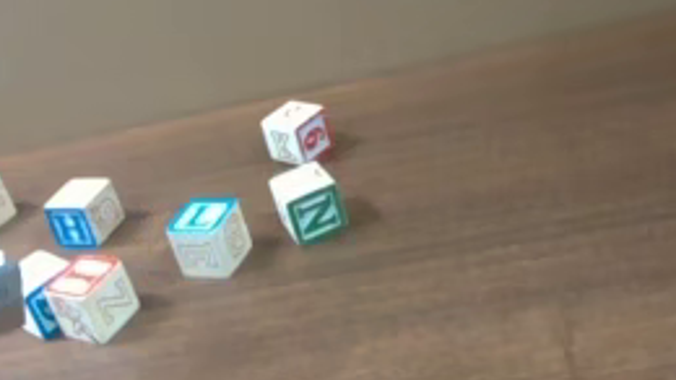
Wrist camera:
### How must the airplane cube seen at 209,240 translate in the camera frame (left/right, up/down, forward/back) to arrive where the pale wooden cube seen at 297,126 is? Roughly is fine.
4 cm right / 5 cm up / 9 cm forward

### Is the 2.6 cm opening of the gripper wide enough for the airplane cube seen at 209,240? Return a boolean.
false

